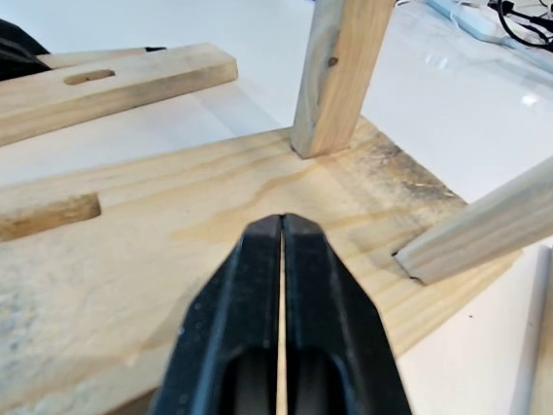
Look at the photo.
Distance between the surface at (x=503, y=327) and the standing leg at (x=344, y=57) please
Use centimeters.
15.4
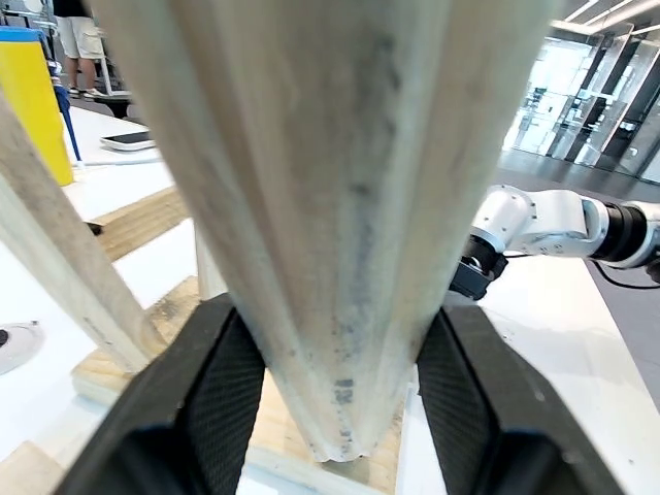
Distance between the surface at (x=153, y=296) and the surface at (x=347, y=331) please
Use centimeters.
32.7
